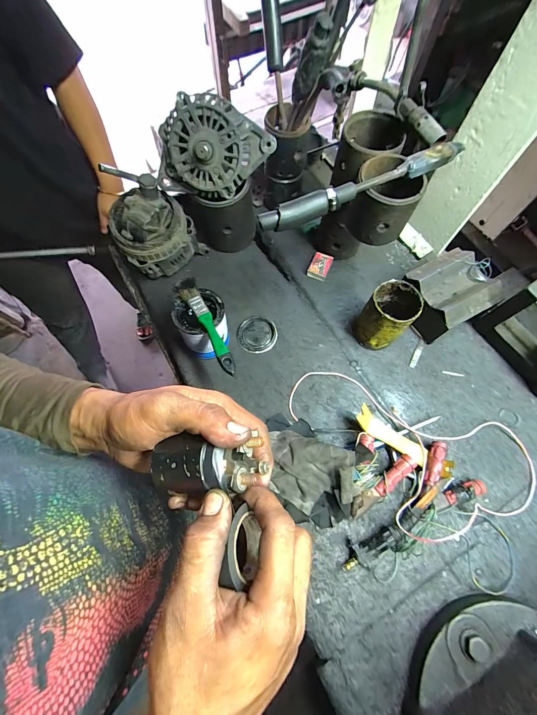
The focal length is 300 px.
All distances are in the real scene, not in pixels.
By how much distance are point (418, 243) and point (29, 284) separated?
1117 mm

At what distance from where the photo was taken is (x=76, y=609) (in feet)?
0.642

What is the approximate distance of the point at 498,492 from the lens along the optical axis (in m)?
0.469

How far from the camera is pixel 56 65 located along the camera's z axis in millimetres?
603

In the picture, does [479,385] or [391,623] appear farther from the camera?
[479,385]

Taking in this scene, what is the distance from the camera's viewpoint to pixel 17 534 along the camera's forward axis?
0.614ft

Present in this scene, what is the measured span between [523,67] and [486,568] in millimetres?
759

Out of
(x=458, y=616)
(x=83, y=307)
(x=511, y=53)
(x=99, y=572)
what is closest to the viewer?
(x=99, y=572)

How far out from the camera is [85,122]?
675mm

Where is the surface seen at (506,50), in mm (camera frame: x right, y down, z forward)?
(374, -484, 470)

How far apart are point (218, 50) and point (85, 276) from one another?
1.818m

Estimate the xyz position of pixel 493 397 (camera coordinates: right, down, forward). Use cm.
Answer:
(39.6, 7.0, 52.5)

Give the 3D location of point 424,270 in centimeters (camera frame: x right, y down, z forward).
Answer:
(27.0, -15.1, 51.6)

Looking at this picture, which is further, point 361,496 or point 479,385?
point 479,385

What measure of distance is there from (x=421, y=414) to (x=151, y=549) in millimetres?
446

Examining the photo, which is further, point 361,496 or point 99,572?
point 361,496

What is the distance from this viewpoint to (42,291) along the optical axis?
975mm

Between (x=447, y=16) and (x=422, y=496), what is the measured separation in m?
1.985

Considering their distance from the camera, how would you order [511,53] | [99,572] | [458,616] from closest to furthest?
[99,572], [458,616], [511,53]

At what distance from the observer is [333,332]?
56.8 centimetres

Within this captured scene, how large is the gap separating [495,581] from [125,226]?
79.1cm

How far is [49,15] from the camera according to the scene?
536 millimetres

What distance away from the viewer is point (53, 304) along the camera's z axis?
1019mm
